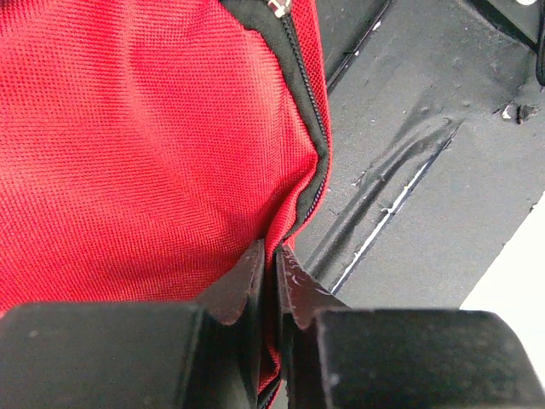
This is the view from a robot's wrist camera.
Prompt: Who's closer to the camera, the spot at (111, 62) or the spot at (427, 192)?
Response: spot at (111, 62)

Prompt: Is it the spot at (301, 18) or the spot at (418, 78) that's farther from the camera?
Response: spot at (418, 78)

Prompt: From this vantage point, how far off is the spot at (97, 23)? Use cm. Number only.
Response: 11

Prompt: How much more distant than the spot at (165, 218) is the spot at (329, 227)? Use cm. Number only.
Response: 3

Prompt: How far is it from the spot at (111, 62) over to the spot at (329, 227)? Use cm. Number only.
Response: 11

